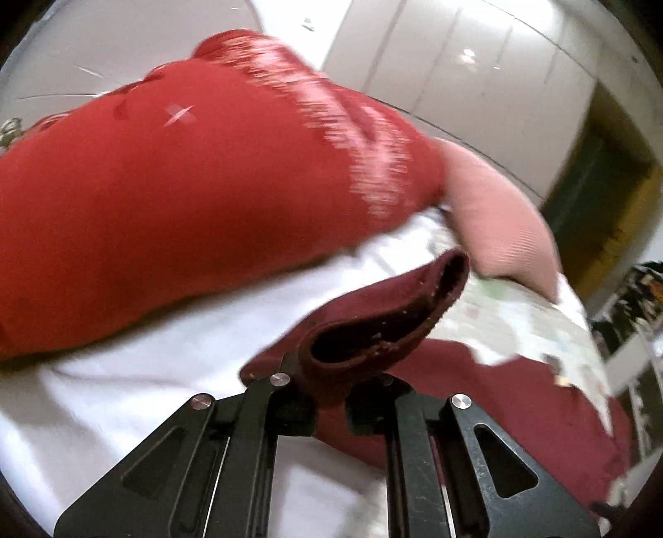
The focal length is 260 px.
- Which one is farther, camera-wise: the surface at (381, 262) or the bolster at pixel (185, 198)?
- The surface at (381, 262).
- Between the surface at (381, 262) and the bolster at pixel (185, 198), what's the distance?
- 27.3 cm.
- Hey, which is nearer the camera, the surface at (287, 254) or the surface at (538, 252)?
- The surface at (287, 254).
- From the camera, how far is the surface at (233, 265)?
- 17.5 cm.
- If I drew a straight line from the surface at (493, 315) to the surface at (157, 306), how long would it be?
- 44.5 cm.
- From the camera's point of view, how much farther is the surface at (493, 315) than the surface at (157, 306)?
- 20.3 cm.
